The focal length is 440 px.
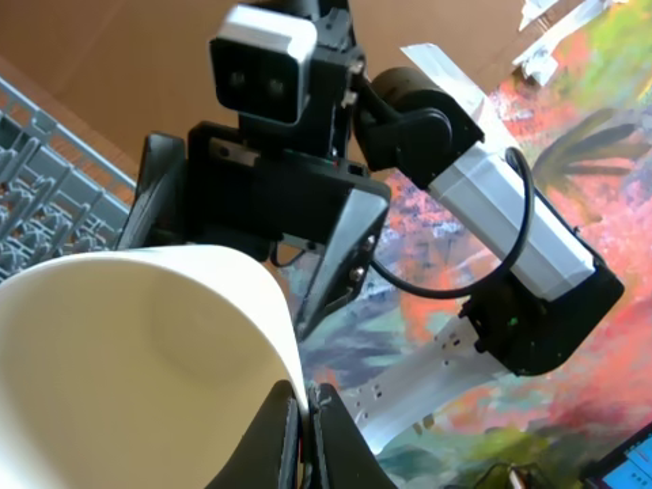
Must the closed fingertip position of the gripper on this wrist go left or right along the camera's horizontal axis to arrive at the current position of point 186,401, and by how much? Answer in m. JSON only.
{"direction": "left", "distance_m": 0.036}

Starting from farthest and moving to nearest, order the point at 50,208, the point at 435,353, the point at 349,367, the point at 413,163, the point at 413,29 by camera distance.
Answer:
the point at 349,367 → the point at 413,29 → the point at 50,208 → the point at 435,353 → the point at 413,163

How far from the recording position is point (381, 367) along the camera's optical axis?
1.21 metres

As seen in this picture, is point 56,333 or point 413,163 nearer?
point 56,333

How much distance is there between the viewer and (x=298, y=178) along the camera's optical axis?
22.9 cm

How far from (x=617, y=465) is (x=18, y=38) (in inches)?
67.64

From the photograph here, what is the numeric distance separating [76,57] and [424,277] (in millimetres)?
864

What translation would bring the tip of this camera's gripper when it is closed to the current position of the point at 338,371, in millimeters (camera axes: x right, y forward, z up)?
(40, 1117, -314)

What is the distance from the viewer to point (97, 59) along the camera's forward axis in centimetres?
80.3

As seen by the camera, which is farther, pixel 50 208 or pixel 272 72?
pixel 50 208

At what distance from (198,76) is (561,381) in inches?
46.34

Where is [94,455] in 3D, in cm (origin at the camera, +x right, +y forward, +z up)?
(-5.7, 10.6, -5.2)

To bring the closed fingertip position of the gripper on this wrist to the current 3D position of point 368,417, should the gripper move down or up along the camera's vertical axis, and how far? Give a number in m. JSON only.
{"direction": "down", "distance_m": 0.149}

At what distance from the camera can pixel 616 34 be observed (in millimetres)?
850

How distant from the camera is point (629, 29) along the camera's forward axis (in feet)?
2.77

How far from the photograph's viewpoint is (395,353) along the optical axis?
118.9 centimetres

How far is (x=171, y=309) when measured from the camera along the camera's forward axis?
0.13m

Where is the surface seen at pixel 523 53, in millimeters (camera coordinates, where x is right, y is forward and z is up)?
(375, 854, 363)

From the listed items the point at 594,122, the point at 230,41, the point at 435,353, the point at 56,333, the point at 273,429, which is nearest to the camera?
the point at 273,429

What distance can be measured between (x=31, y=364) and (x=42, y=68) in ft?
3.03

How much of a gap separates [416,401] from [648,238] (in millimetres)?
882

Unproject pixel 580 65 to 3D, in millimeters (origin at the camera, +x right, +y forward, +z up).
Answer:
(491, 870, 345)

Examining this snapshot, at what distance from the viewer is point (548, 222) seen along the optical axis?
0.36 m

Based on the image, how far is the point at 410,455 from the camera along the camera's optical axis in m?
1.32

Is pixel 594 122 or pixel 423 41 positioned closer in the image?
pixel 423 41

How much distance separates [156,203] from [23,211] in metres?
0.47

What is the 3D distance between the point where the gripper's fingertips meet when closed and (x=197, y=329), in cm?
5.4
